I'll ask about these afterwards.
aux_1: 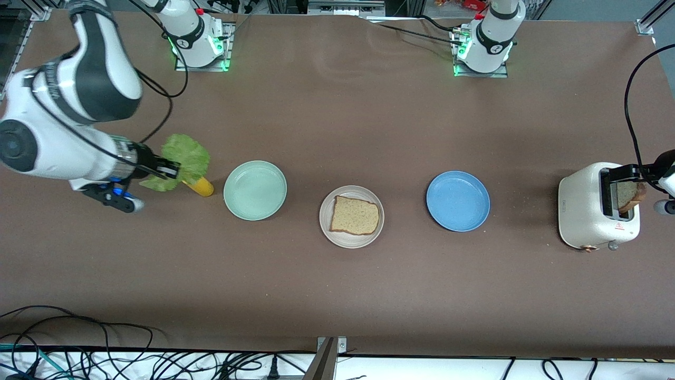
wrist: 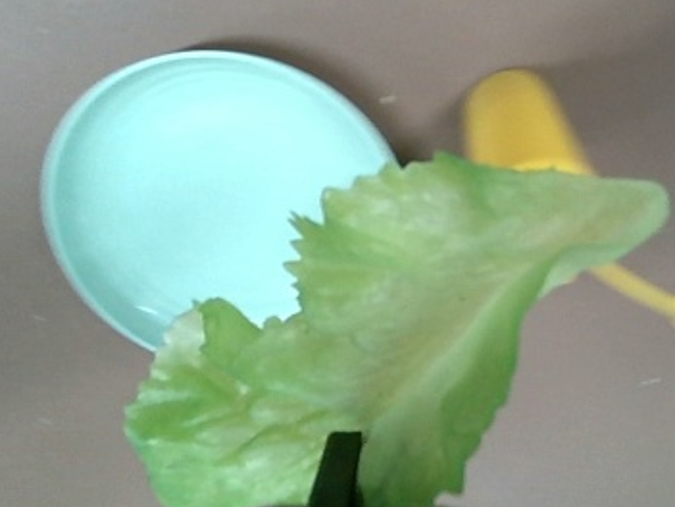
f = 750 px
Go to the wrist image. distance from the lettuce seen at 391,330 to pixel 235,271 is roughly 31.2 centimeters
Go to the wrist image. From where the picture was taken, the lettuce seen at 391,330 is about 15.4 centimeters away.
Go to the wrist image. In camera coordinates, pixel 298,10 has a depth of 38.2 centimeters.
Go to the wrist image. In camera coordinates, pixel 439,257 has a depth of 15.2 centimeters.
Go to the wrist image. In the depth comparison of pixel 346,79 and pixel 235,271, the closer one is pixel 346,79.
